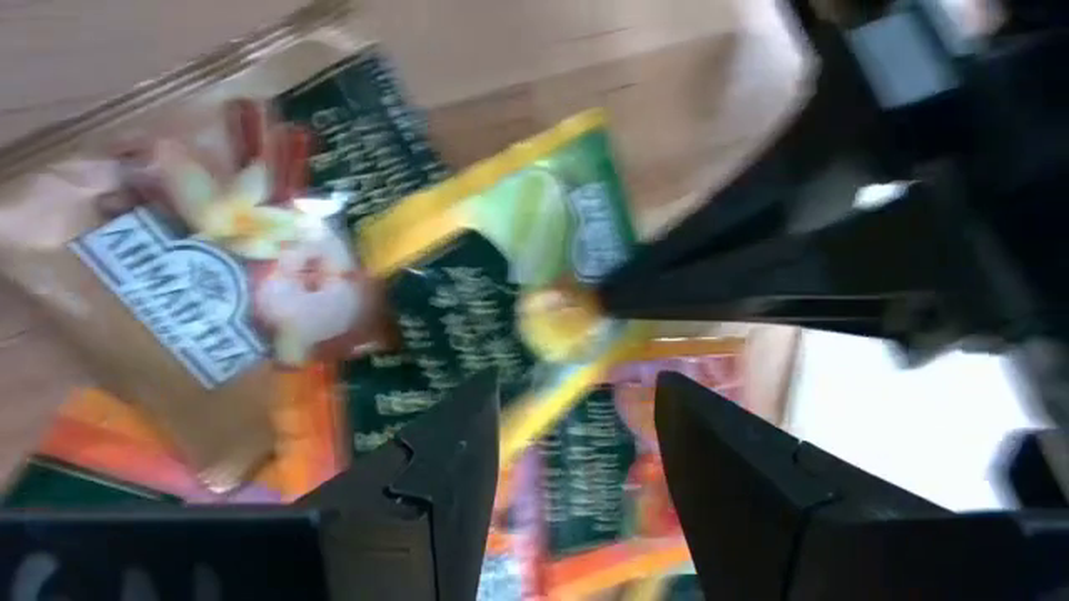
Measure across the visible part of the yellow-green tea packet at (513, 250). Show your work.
Real span ~ 6.3 cm
Edges: (473, 167), (582, 391)
Apparent span = sqrt((582 - 473)**2 + (391 - 167)**2) = 249 px
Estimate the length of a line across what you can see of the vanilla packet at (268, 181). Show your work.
Real span ~ 7.8 cm
Edges: (84, 351), (390, 70)
Apparent span = sqrt((390 - 84)**2 + (351 - 70)**2) = 415 px
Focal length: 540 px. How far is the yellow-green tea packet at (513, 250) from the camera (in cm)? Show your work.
Depth = focal length * real span / apparent span = 540 * 6.3 / 249 = 13.7 cm
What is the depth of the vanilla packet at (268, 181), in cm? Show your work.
Depth = focal length * real span / apparent span = 540 * 7.8 / 415 = 10.1 cm
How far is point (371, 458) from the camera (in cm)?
6.9
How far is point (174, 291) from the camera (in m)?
0.09
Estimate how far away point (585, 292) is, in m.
0.14
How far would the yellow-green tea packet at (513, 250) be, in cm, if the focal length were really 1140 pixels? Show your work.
Depth = focal length * real span / apparent span = 1140 * 6.3 / 249 = 28.8 cm
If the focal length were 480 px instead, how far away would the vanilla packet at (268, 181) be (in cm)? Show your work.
Depth = focal length * real span / apparent span = 480 * 7.8 / 415 = 9.0 cm
